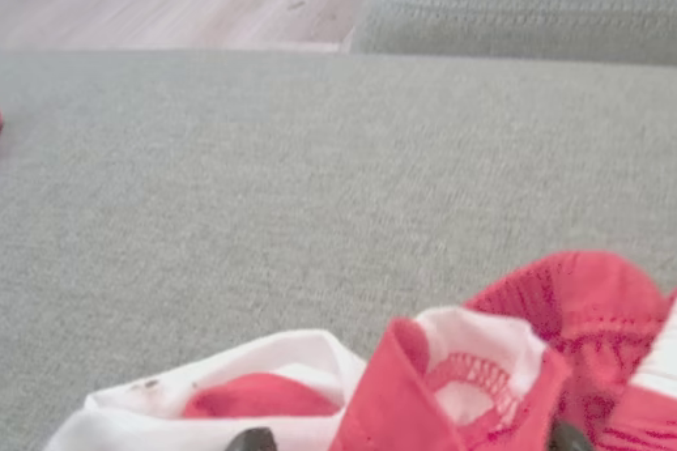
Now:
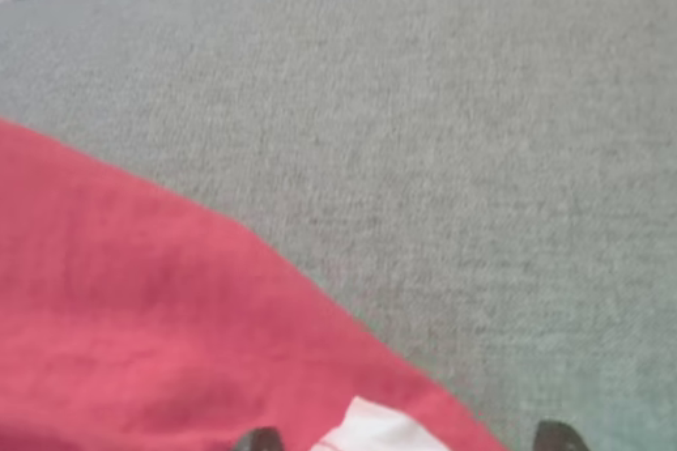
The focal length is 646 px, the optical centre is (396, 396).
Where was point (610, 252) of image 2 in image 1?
out of view
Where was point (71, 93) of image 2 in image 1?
[527, 143]
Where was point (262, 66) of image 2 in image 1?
out of view
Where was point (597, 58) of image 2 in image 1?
out of view
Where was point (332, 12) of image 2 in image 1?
out of view
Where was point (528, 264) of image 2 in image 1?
out of view
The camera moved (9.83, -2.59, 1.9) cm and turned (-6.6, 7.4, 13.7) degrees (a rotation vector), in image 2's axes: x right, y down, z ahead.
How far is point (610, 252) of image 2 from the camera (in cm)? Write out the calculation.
Same point in image 1: out of view, so can't triangulate
Depth ≈ 14.8 cm
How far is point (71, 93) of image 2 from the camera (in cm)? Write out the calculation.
Same point in image 1: (527, 143)
Lens distortion: small
Without the rotation = (527, 143) rotated by (6.6, -7.4, -13.7) degrees = (372, 42)
Disparity in x = 372 - 71 = 301 px
Pixels from centre = 372 - 396 = -24 px
Depth = (focal length · move right - pixels from centre · move ahead) / disparity = (646 · 9.83 - (-24) · 1.9) / 301 = (6350.18 - (-45.6)) / 301 = 6395.78 / 301 = 21.2 cm
